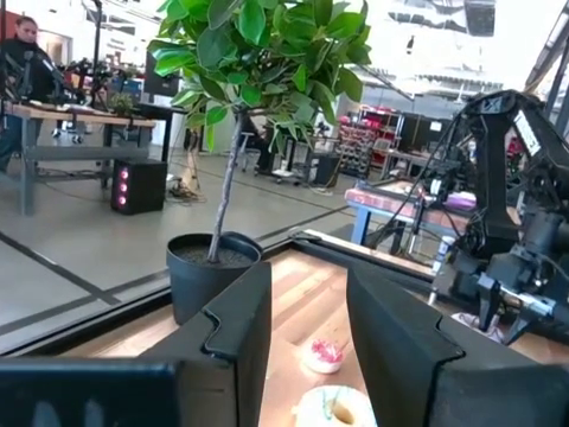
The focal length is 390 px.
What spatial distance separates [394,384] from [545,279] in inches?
22.35

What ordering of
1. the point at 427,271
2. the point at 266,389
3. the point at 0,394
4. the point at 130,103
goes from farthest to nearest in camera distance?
the point at 130,103 > the point at 427,271 > the point at 266,389 > the point at 0,394

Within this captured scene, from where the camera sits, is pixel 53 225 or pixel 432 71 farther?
pixel 432 71

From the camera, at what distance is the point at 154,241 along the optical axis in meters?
3.341

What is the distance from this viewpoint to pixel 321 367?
46.4 cm

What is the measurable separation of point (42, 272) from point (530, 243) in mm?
2754

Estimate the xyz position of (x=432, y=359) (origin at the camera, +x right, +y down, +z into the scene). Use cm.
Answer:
(2.4, 2.4, 6.1)

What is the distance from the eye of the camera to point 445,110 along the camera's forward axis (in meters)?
5.334

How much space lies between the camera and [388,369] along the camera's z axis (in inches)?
3.08

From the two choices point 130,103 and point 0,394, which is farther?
point 130,103

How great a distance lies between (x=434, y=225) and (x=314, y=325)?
1490 mm

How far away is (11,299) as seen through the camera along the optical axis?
211.9 centimetres

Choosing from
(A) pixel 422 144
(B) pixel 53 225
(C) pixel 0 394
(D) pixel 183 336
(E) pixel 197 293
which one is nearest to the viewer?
(C) pixel 0 394

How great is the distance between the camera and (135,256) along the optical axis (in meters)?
2.965

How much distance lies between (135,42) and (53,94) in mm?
2014

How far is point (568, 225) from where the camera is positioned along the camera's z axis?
51.9cm

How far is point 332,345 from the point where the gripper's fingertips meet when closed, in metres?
0.419

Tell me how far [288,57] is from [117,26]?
529.7 cm

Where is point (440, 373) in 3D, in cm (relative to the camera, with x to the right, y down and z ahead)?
(2.4, 2.5, 5.9)

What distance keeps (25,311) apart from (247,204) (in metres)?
2.739

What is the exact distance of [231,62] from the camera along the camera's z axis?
0.375 meters

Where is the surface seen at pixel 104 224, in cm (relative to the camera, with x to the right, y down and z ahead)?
(-164.8, 10.4, 349.8)

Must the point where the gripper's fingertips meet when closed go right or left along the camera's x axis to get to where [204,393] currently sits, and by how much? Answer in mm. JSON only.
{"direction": "left", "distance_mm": 18}

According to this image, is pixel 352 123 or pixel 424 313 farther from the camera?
pixel 352 123

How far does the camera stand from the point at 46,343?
0.400 meters

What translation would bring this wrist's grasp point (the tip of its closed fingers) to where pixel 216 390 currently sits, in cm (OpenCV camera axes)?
(-1.7, 0.0, -6.5)

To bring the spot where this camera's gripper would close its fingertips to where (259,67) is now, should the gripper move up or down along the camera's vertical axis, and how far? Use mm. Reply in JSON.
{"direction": "up", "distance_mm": 169}
